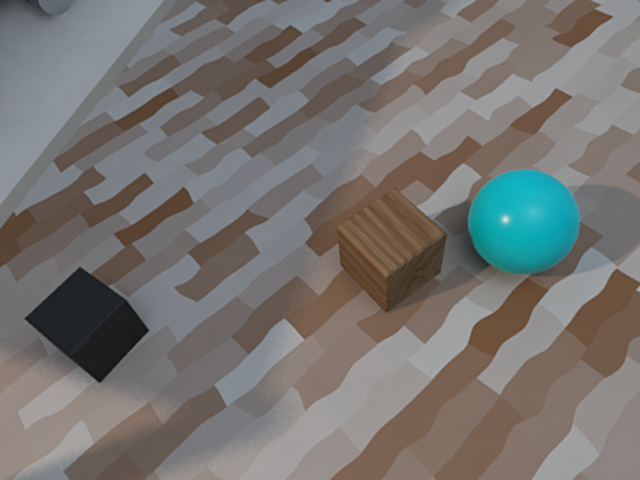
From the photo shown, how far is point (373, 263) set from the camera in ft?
0.768

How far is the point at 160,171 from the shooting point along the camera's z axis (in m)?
0.320

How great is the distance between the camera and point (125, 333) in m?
0.247

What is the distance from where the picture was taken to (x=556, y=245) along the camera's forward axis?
0.758ft

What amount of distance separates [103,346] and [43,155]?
14.3cm

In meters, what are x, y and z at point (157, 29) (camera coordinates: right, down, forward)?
(-0.114, -0.148, 0.399)

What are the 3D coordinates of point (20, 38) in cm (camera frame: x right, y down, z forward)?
(-20.6, -13.9, 39.0)

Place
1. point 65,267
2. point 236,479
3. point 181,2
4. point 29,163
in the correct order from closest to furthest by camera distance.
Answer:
1. point 236,479
2. point 65,267
3. point 29,163
4. point 181,2

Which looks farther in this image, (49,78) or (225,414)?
(49,78)

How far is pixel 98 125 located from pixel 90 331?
6.46 inches

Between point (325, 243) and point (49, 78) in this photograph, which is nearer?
point (325, 243)

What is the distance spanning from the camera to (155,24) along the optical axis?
0.399 meters

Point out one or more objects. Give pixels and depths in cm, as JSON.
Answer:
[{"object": "block", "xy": [88, 323], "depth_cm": 23.2}]

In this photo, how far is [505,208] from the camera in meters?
0.232

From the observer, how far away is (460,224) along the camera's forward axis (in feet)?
0.922

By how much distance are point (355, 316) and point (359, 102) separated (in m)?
0.142

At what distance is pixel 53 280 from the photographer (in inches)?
11.15

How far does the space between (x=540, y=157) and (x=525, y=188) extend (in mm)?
80
